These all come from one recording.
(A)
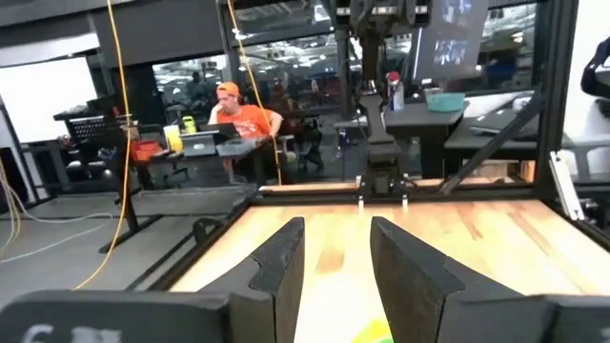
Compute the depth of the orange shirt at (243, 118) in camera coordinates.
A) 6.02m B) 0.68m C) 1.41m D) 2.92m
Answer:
D
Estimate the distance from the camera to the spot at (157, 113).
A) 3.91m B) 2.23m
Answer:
A
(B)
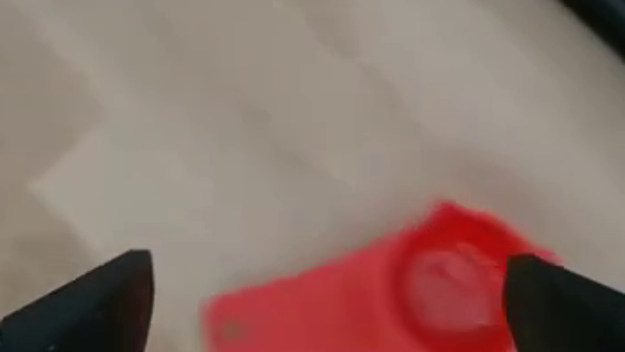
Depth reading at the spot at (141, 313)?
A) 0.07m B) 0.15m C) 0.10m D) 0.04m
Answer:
C
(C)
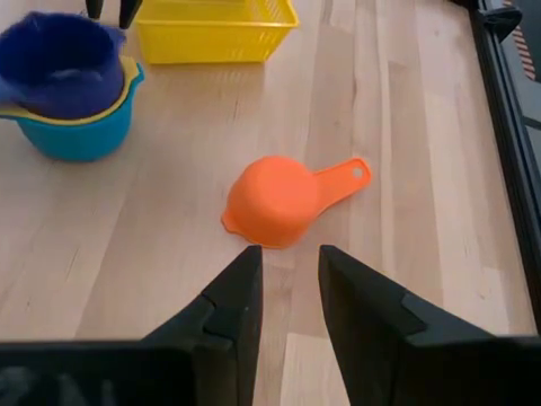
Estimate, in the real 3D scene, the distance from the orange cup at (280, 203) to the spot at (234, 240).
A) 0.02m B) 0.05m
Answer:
B
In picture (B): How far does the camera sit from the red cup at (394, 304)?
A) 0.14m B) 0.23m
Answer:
B
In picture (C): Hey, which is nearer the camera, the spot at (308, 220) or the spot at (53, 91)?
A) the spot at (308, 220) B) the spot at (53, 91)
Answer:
B
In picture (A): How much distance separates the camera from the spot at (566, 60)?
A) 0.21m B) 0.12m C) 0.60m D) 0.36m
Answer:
C
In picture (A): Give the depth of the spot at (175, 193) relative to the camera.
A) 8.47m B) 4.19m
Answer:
B
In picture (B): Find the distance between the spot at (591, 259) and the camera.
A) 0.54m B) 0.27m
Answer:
B
